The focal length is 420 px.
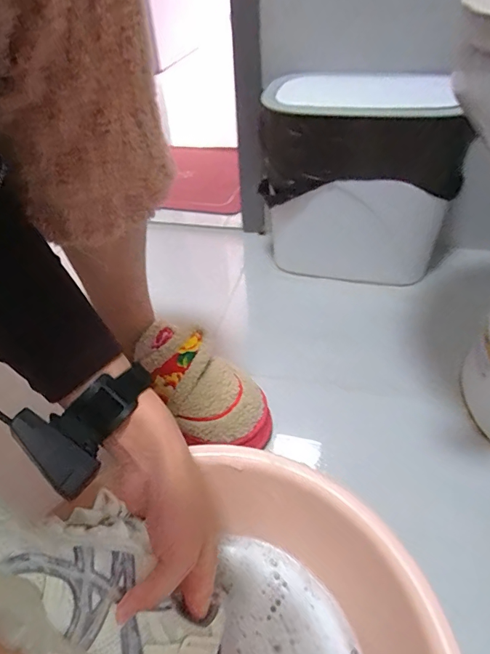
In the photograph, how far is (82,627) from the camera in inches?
9.96

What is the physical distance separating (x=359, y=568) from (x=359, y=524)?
0.039m

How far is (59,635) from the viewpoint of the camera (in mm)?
245

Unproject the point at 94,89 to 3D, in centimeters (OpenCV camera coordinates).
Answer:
(-9.9, -15.7, 28.0)

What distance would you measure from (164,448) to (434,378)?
0.419 m

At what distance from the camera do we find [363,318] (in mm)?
692

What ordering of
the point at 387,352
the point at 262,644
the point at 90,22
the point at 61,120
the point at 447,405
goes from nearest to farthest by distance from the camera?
the point at 90,22
the point at 61,120
the point at 262,644
the point at 447,405
the point at 387,352

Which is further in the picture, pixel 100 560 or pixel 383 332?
pixel 383 332

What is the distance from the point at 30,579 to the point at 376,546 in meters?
0.240

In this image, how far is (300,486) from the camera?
358 millimetres

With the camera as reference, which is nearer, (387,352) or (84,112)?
(84,112)

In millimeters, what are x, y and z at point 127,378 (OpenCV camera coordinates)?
(-87, 39, 310)

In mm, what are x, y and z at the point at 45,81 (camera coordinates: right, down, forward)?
(-125, -153, 265)

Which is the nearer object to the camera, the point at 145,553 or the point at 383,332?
the point at 145,553

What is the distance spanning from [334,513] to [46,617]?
216mm

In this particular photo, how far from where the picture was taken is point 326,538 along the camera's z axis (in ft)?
1.167

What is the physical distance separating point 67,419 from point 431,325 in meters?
0.530

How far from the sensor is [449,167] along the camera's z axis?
0.614m

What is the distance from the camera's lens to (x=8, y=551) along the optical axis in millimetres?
244

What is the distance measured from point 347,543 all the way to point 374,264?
0.486 metres

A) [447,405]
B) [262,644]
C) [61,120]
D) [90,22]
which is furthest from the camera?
[447,405]

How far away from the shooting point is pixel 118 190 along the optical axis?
33.3 centimetres

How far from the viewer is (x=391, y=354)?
2.065 feet
